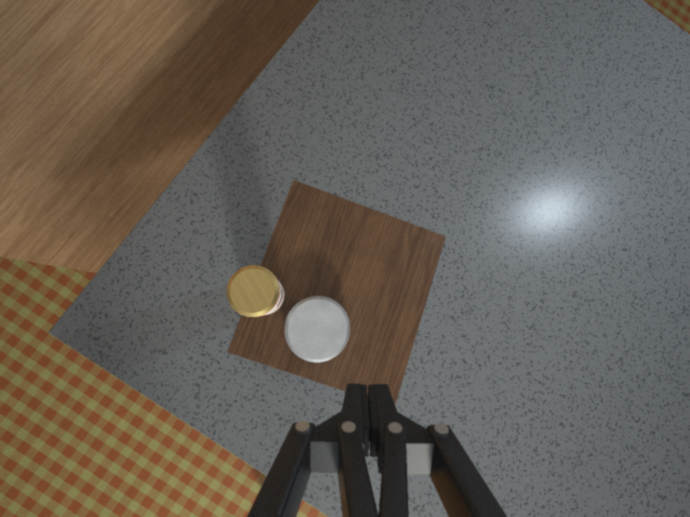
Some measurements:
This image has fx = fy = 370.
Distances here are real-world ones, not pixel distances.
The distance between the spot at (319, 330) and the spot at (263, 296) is 5 in.
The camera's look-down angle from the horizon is 80°.
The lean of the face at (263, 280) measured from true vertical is 90°.
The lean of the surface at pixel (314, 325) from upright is 90°.
